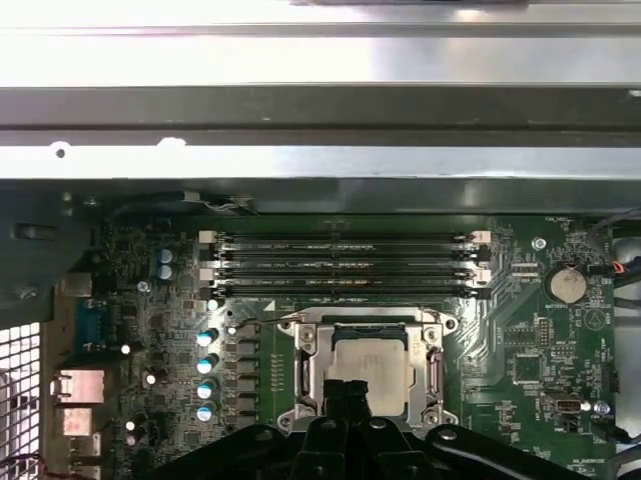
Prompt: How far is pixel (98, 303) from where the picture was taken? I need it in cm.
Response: 22.5cm

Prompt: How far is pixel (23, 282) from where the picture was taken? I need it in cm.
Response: 15.7cm

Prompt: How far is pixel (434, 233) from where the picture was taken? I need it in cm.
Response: 22.6cm

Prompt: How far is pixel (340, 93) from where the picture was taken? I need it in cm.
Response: 7.9cm

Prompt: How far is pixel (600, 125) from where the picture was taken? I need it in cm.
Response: 8.0cm

